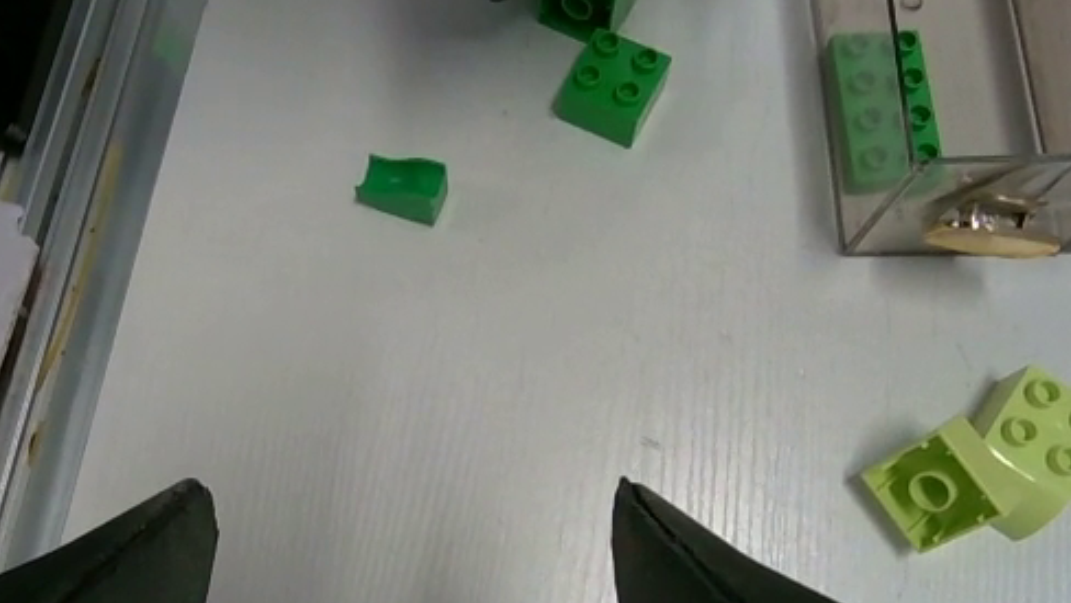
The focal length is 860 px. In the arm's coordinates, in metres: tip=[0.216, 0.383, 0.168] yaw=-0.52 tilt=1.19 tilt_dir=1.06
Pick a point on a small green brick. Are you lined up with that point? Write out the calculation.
Small green brick: at (611, 88)
Spot straight below the gripper: (442, 589)
Gap right in the image: about 0.062 m
Gap up in the image: about 0.181 m
Image right, in the arm's axes = (cos(yaw), sin(yaw)) = (cos(-0.52), sin(-0.52)) = (0.868, -0.497)
Image up, in the arm's axes = (-sin(yaw), cos(yaw)) = (0.497, 0.868)
Move = gap right * image right + gap up * image up = 0.062 * (0.868, -0.497) + 0.181 * (0.497, 0.868) = (0.144, 0.126) m
Goal = tip + move = (0.216, 0.383) + (0.144, 0.126) = (0.360, 0.509) m
Length of the move = sqrt(0.144^2 + 0.126^2) = 0.191 m
Lined up (within 0.02 m)? 0.191 >= 0.02, so no
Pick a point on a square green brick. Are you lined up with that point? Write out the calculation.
Square green brick: at (942, 487)
Spot straight below the gripper: (442, 589)
Gap right in the image: about 0.160 m
Gap up in the image: about 0.028 m
Image right, in the arm's axes = (cos(yaw), sin(yaw)) = (cos(-0.52), sin(-0.52)) = (0.868, -0.497)
Image up, in the arm's axes = (-sin(yaw), cos(yaw)) = (0.497, 0.868)
Move = gap right * image right + gap up * image up = 0.160 * (0.868, -0.497) + 0.028 * (0.497, 0.868) = (0.153, -0.055) m
Goal = tip + move = (0.216, 0.383) + (0.153, -0.055) = (0.369, 0.328) m
Length of the move = sqrt(0.153^2 + (-0.055)^2) = 0.163 m
Lined up (within 0.02 m)? 0.163 >= 0.02, so no
